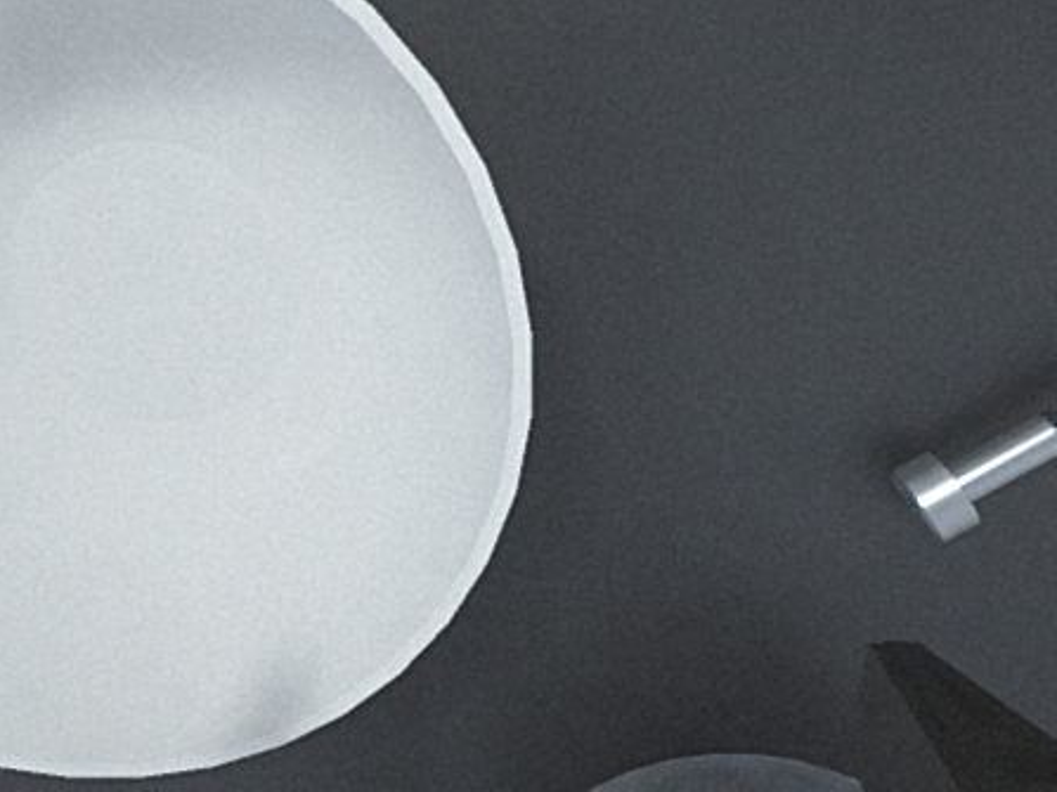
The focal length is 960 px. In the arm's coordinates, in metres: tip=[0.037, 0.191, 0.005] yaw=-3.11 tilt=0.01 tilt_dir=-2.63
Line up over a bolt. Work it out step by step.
Bolt: at (973, 476)
Where the gripper would land: (443, 367)
Offset right in the image ≈ 0.119 m
Offset up in the image ≈ -0.030 m
Image right, in the arm's axes = (cos(yaw), sin(yaw)) = (cos(-3.11), sin(-3.11)) = (-1.000, -0.032)
Image up, in the arm's axes = (-sin(yaw), cos(yaw)) = (0.032, -1.000)
Move = offset right × image right + offset up × image up = 0.119 × (-1.000, -0.032) + (-0.030) × (0.032, -1.000) = (-0.120, 0.026) m
Target = tip + move = (0.037, 0.191) + (-0.120, 0.026) = (-0.083, 0.217) m
Distance to move = √((-0.120)² + 0.026²) = 0.123 m
Lined up before moving (within 0.02 m)? 0.123 ≥ 0.02, so no
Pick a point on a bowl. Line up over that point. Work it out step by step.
Bowl: at (159, 322)
Where the gripper would land: (443, 367)
Offset right in the image ≈ -0.065 m
Offset up in the image ≈ 0.000 m
Image right, in the arm's axes = (cos(yaw), sin(yaw)) = (cos(-3.11), sin(-3.11)) = (-1.000, -0.032)
Image up, in the arm's axes = (-sin(yaw), cos(yaw)) = (0.032, -1.000)
Move = offset right × image right + offset up × image up = -0.065 × (-1.000, -0.032) + 0.000 × (0.032, -1.000) = (0.065, 0.002) m
Target = tip + move = (0.037, 0.191) + (0.065, 0.002) = (0.102, 0.193) m
Distance to move = √(0.065² + 0.002²) = 0.065 m
Lined up before moving (within 0.02 m)? 0.065 ≥ 0.02, so no
